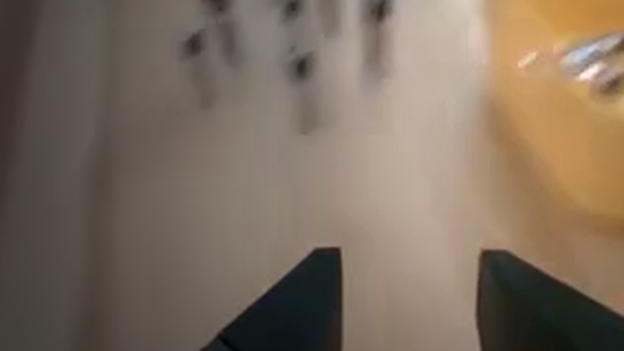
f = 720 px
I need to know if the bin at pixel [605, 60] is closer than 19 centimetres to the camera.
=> no
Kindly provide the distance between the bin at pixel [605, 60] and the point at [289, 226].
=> approx. 17.8 centimetres
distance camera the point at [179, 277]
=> approx. 29.3 centimetres
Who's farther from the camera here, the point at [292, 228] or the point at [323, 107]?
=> the point at [323, 107]
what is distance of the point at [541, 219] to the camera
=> approx. 29.5 centimetres
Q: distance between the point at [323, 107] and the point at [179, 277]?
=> approx. 11.1 centimetres
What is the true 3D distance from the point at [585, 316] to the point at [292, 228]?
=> approx. 22.8 centimetres
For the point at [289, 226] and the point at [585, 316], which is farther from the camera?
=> the point at [289, 226]
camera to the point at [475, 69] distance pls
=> approx. 35.9 centimetres
